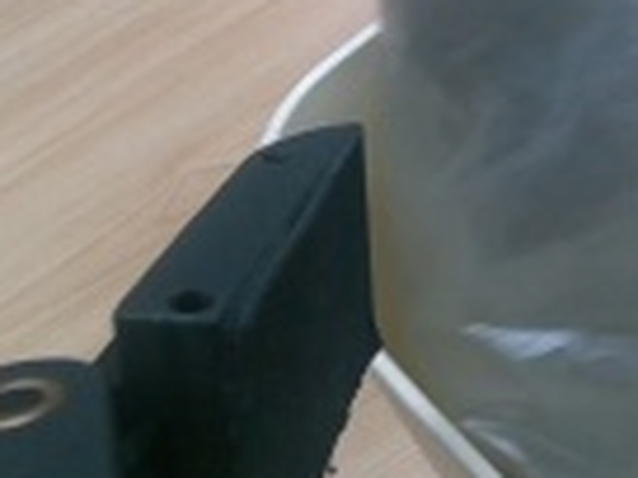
The 3D distance between the spot at x=607, y=77 and the spot at x=311, y=438 comes to 6.4 centimetres.
From where the picture was taken, the spot at x=410, y=466 is about 27.5 centimetres away.
The straight-line distance between the spot at x=569, y=189 and the spot at x=147, y=316 is 7.7 centimetres.
A straight line from the spot at x=410, y=466 to the spot at x=35, y=241 would be 14.8 centimetres long.
